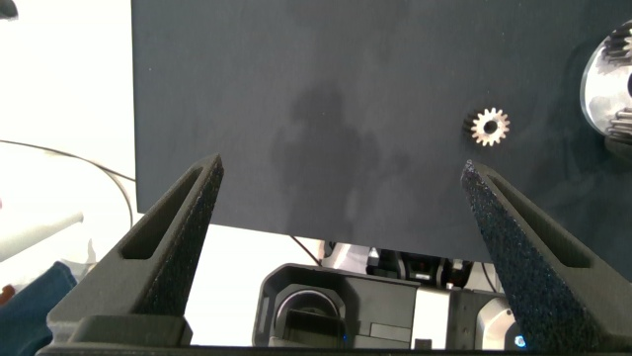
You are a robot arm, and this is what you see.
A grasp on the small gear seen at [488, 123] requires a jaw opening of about 41 mm.
